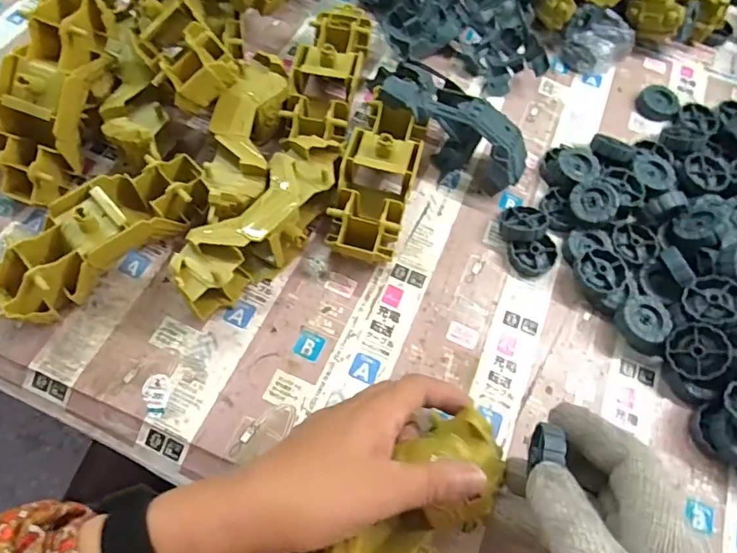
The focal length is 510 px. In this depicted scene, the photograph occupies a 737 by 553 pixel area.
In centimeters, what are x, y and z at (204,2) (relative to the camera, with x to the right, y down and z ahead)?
(-15.1, -25.2, 47.2)

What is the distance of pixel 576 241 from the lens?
427mm

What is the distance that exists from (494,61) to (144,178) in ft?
1.158

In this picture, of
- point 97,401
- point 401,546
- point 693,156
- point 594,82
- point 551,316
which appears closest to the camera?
point 401,546

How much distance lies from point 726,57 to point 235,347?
1.971 feet

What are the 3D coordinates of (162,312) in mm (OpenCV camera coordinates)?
(-156, 27, 389)

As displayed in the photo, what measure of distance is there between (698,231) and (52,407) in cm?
51.6

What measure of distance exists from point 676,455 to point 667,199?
20.2cm

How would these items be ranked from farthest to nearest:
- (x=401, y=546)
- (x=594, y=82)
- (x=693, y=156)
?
(x=594, y=82) > (x=693, y=156) > (x=401, y=546)

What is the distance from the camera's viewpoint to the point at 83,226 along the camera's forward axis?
0.359 m

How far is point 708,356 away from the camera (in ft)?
1.208

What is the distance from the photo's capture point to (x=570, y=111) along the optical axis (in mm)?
509

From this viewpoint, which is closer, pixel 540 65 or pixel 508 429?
pixel 508 429

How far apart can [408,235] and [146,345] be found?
0.724 feet

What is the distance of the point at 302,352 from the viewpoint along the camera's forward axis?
378 millimetres

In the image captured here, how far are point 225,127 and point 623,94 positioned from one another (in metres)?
0.401

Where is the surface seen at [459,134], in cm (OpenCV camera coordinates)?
(8.4, -13.1, 47.5)

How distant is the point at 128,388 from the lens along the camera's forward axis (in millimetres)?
362

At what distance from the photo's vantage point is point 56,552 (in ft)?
0.752

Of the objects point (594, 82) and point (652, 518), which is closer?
point (652, 518)

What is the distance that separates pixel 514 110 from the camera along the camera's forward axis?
1.631 feet

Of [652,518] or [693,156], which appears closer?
[652,518]

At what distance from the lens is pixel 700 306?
38.4cm
